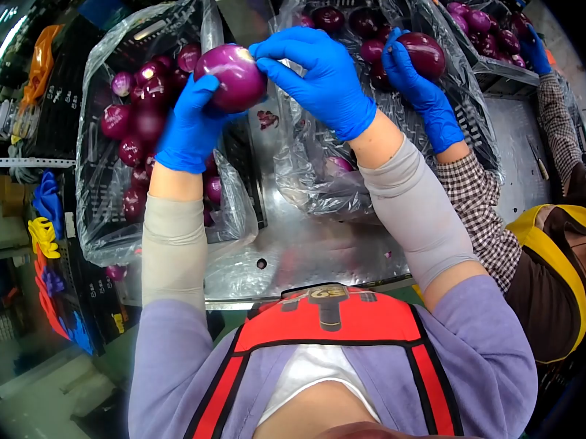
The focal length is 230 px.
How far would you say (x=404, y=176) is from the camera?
0.733ft

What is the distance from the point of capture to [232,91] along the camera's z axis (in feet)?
0.639

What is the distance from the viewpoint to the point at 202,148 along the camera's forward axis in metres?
0.245

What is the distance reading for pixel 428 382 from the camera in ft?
0.463

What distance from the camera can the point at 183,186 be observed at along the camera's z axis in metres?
0.247

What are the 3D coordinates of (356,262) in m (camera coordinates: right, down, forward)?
(0.157, 0.106, 0.537)

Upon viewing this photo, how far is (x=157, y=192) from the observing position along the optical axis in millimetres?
239

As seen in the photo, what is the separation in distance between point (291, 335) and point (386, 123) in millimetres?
251

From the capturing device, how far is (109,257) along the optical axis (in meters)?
0.327

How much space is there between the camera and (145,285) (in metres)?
0.258

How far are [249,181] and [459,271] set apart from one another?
1.403ft

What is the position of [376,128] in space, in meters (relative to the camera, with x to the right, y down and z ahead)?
(0.087, -0.092, 0.207)

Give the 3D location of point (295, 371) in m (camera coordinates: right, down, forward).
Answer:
(0.006, 0.154, 0.191)

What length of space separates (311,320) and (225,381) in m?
0.120

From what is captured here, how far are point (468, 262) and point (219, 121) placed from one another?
357mm

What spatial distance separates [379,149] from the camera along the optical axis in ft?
0.705

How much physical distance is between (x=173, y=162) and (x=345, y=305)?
0.889 feet

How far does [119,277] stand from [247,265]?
16.70 inches
